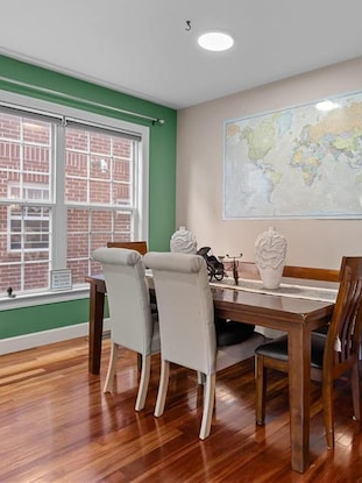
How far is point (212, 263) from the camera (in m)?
2.891
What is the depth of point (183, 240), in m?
2.840
